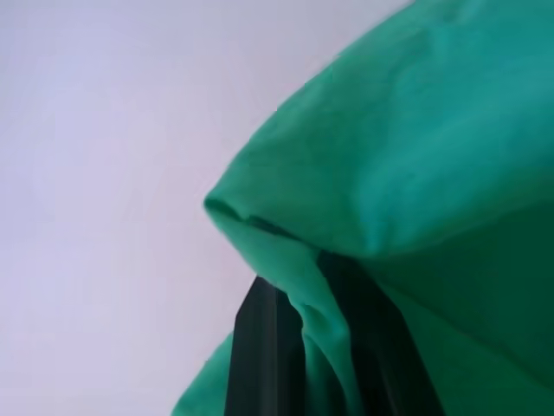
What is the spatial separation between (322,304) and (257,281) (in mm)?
14

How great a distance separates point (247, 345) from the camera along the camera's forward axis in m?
0.062

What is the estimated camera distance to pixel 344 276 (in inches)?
2.66

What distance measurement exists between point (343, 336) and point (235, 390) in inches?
0.82

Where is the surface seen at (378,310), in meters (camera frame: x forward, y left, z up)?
(0.063, -0.019, -0.018)

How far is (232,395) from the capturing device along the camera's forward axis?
0.057 m

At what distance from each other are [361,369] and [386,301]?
0.014 m

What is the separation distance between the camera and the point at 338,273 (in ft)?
0.223

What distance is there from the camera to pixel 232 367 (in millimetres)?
61

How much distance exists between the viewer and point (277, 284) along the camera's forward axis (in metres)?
0.068

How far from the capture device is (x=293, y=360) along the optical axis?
58 millimetres

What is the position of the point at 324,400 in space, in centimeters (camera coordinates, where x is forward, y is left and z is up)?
(6.0, -0.8, -3.4)

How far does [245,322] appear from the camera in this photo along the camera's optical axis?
0.065 meters

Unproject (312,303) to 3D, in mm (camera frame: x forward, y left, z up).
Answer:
(65, -6, -18)

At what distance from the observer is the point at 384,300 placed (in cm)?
6.5
